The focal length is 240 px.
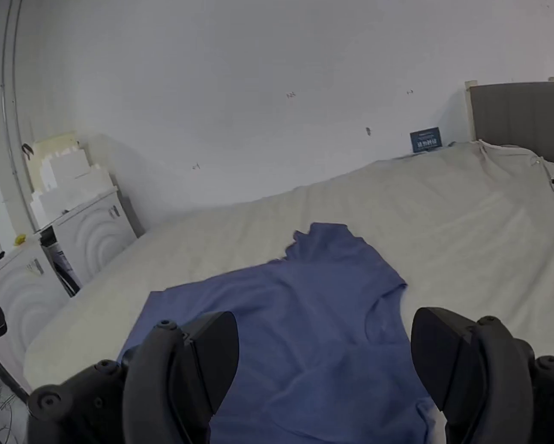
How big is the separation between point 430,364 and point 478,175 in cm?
81.8

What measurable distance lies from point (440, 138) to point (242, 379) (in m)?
1.377

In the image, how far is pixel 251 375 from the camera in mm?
345

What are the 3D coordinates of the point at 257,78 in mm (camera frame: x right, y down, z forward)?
(-130, -727, 1119)

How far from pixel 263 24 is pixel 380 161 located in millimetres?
958

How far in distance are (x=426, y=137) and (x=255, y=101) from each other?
944mm

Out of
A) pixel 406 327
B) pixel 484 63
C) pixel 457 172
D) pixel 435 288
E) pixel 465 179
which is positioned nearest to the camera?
pixel 406 327

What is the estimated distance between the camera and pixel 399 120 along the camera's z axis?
42.45 inches

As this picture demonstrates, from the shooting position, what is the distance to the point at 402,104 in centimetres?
103.8

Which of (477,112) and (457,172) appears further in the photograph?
(477,112)

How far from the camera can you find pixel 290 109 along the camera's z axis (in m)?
1.160

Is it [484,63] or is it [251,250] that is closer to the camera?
[251,250]

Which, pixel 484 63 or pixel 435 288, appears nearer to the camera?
pixel 435 288

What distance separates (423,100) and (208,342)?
1.380 metres

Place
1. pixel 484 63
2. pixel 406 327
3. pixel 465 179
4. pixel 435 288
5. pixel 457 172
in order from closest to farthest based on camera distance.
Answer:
pixel 406 327, pixel 435 288, pixel 465 179, pixel 457 172, pixel 484 63

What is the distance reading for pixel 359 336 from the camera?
335mm

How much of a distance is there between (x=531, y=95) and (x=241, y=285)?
112.8 centimetres

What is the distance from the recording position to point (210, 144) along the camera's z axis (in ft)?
4.296

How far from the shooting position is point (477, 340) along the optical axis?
5.4 cm

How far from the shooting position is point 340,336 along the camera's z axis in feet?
1.147

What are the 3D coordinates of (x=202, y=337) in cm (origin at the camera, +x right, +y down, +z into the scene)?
(-2.9, 4.3, 8.5)

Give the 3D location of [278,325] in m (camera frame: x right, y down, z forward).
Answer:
(-0.003, 0.186, 0.419)

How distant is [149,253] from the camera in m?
1.032
